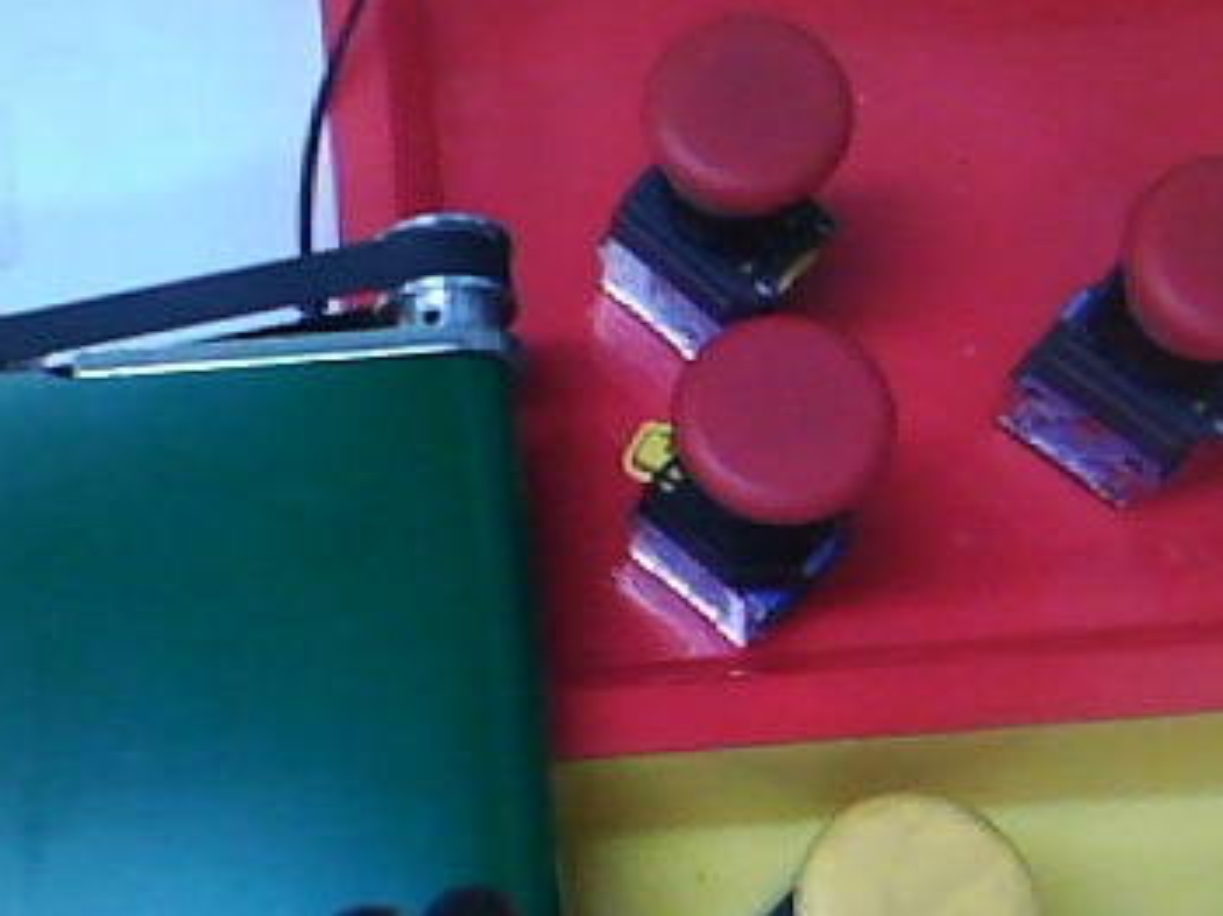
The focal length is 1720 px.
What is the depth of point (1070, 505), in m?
0.366
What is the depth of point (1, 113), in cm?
40.7
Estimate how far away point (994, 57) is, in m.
0.400
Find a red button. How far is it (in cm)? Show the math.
Position in the image: (746, 106)
Edges: (675, 186), (818, 42)
Size in pixels = √((818 - 675)² + (186 - 42)²) = 203 px
Actual size ≈ 3.7 cm
Depth = focal length · actual size / size in pixels = 1720 · 3.7 / 203 = 31.3 cm
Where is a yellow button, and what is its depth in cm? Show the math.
Position in the image: (917, 900)
Edges: (794, 914), (1036, 914)
Size in pixels = 1036 - 794 = 242 px
Actual size ≈ 3.7 cm
Depth = focal length · actual size / size in pixels = 1720 · 3.7 / 242 = 26.3 cm
